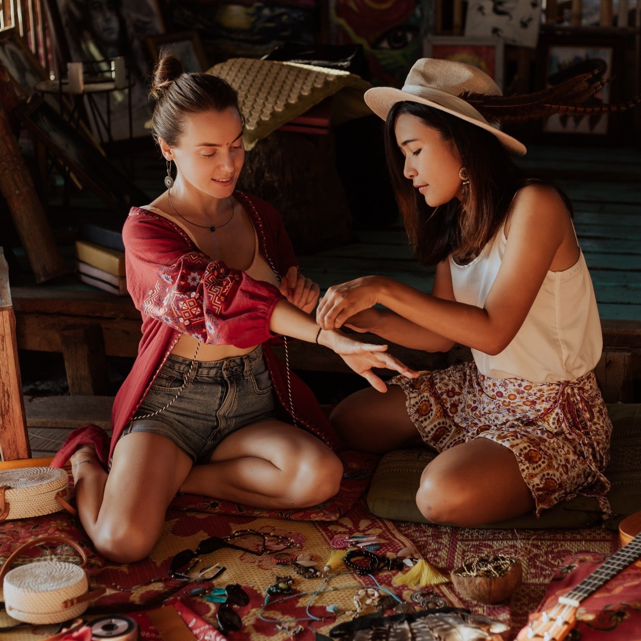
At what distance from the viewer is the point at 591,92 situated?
253cm

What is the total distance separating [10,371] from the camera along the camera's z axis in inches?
107

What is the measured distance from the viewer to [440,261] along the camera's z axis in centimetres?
282

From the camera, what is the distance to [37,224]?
4094mm

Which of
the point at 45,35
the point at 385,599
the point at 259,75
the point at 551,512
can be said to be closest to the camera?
the point at 385,599

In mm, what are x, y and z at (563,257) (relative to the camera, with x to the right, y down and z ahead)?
(726, -190, 2535)

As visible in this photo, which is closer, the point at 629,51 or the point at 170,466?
the point at 170,466

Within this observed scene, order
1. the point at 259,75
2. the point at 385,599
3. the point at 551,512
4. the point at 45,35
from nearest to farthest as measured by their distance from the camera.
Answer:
the point at 385,599
the point at 551,512
the point at 259,75
the point at 45,35

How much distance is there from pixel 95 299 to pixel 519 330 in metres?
2.05

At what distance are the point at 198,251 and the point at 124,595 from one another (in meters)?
0.97

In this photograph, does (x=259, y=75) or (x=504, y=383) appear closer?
(x=504, y=383)

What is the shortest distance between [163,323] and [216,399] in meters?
0.29

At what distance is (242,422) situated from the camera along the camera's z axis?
275 cm

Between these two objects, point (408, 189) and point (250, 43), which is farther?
point (250, 43)

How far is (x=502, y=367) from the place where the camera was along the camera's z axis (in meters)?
2.63

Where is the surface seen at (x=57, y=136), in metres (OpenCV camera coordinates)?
(-1.45, -1.01, 4.67)

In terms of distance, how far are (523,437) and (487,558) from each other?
1.45 feet

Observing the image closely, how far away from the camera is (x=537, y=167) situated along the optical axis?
6.66 meters

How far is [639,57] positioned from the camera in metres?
7.47

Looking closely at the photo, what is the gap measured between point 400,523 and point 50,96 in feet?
15.8

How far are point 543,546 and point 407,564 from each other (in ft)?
1.36

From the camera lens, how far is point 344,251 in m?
4.82

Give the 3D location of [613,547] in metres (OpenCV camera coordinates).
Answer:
(0.84, 0.65, 2.42)
